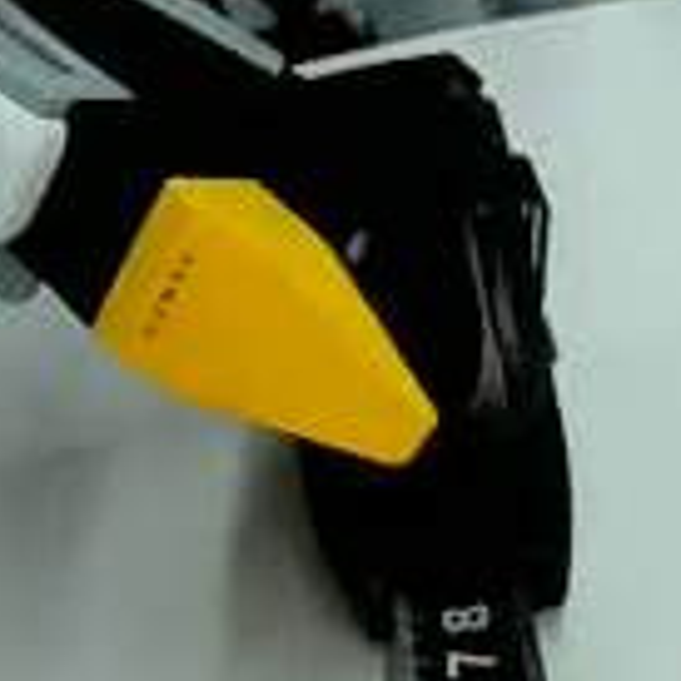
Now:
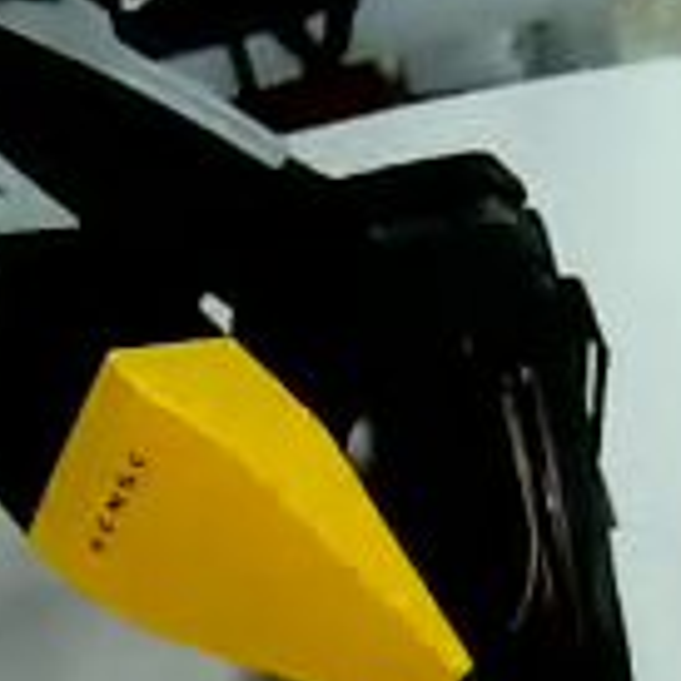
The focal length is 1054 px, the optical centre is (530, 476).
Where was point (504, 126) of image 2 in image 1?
[469, 46]
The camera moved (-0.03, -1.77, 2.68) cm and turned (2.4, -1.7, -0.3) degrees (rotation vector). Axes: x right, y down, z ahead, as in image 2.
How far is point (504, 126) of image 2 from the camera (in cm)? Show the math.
In image 1: (469, 46)
Lens distortion: too large to triangulate
Depth by eye ≈ 40.2 cm
